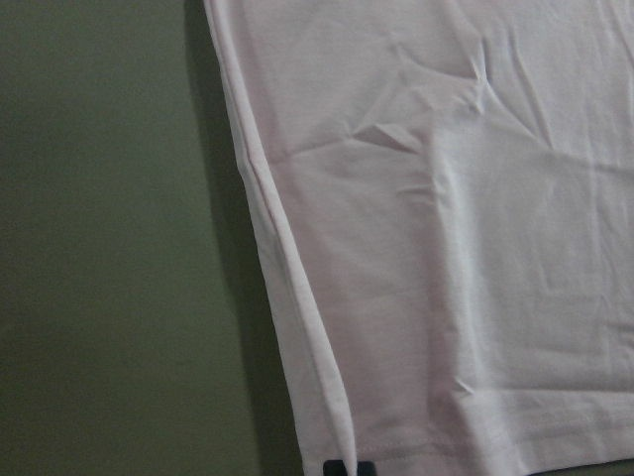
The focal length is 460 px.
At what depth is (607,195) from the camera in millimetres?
302

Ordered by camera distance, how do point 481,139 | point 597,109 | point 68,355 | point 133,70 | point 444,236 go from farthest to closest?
point 597,109
point 481,139
point 444,236
point 133,70
point 68,355

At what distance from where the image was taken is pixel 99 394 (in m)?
0.217

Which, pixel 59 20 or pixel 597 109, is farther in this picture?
pixel 597 109

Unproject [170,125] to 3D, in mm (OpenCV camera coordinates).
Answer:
(-76, -59, 238)

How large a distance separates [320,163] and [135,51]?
0.366 feet

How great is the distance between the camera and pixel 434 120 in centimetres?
27.2

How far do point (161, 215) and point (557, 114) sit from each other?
0.845 feet

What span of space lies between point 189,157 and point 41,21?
0.097m

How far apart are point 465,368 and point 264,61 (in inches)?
7.76

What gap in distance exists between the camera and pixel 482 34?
0.296 meters

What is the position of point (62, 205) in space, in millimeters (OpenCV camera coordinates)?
(-122, -17, 221)

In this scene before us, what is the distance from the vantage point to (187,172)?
0.779 feet

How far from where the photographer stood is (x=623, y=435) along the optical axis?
0.249m

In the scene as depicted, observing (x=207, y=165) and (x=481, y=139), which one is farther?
(x=481, y=139)

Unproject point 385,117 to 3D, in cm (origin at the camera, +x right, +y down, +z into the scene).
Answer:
(3.9, -7.1, 26.5)

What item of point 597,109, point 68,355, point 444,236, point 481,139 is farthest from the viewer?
point 597,109

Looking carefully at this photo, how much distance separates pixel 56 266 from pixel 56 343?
1.42 inches

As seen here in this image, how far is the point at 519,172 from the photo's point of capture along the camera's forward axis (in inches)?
11.37

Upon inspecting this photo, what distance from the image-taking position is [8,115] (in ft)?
0.718

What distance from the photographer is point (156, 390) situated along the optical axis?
0.224 meters

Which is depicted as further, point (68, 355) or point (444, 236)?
point (444, 236)

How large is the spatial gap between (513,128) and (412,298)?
0.133 meters
